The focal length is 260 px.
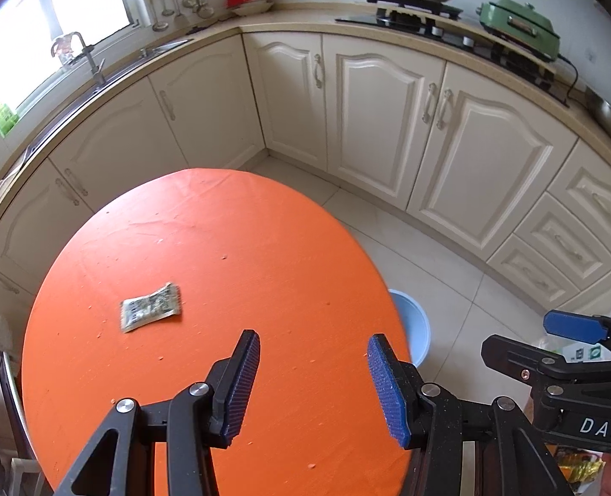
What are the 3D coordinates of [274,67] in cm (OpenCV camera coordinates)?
(-12.6, -72.3, 88.1)

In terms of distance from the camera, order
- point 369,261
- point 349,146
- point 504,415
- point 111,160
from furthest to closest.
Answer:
point 349,146, point 111,160, point 369,261, point 504,415

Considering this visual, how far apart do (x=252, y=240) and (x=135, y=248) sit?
0.532 feet

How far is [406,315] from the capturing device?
2.383 feet

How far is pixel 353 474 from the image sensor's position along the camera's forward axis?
0.15 m

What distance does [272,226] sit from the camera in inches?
11.25

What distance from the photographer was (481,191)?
0.71 meters

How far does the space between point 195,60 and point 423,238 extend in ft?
3.86

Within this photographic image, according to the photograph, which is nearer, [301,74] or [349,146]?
[301,74]

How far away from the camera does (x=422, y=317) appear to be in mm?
655

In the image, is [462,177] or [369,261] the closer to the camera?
[369,261]

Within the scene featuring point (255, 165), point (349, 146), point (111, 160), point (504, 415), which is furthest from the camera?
point (255, 165)

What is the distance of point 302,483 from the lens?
15.0 centimetres

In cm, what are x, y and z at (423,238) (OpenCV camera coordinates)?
(50.7, -4.8, 107.2)

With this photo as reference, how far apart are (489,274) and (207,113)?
1.36 m

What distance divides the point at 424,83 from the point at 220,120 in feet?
2.69

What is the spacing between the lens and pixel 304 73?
83.0cm

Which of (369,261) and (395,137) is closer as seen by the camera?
(369,261)

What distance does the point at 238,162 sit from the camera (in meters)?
1.26

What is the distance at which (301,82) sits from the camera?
87.5 centimetres

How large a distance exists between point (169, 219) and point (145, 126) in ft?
2.40

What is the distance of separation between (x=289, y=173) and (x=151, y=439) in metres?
1.35

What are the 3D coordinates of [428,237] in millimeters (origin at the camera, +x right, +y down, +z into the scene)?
(531, -54, 1073)
